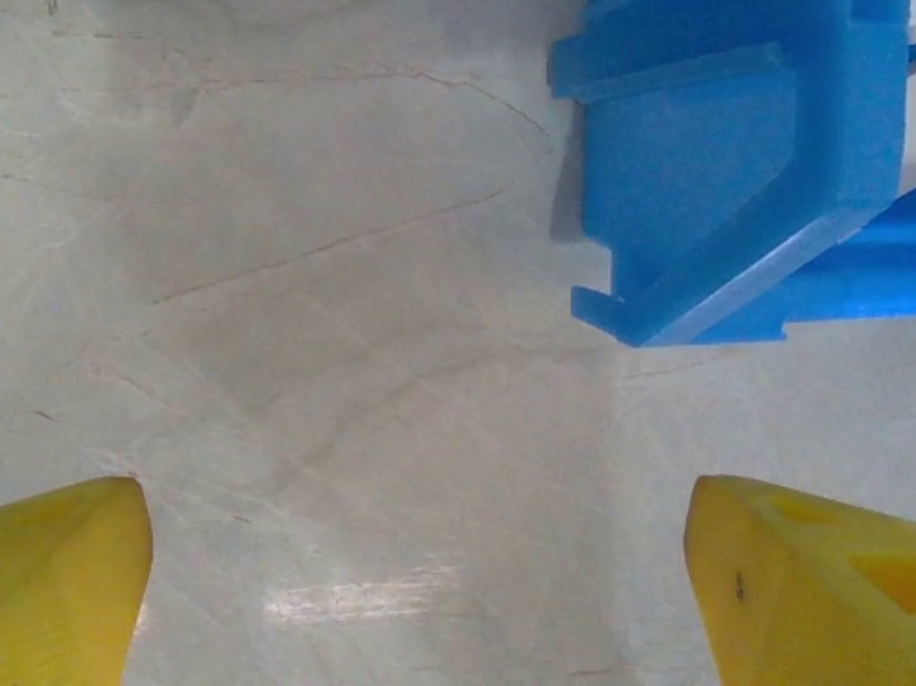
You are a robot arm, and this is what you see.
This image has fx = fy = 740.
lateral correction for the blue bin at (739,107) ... Right.
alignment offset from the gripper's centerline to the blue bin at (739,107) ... Right 5.7 centimeters, then up 3.7 centimeters.
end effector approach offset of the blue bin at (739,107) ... 5.7 centimeters.
